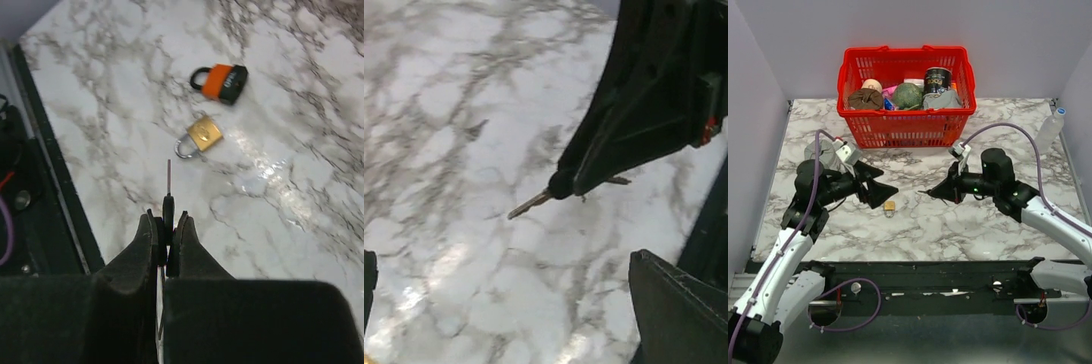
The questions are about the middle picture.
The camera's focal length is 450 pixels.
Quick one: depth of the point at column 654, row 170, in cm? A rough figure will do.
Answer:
60 cm.
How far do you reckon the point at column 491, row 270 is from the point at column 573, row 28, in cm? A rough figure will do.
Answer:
45 cm.
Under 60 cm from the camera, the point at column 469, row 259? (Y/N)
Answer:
Y.
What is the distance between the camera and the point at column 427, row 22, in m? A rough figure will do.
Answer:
0.60 m.
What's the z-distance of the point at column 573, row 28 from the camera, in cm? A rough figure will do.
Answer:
72 cm.
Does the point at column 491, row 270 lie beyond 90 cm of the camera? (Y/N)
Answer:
N.
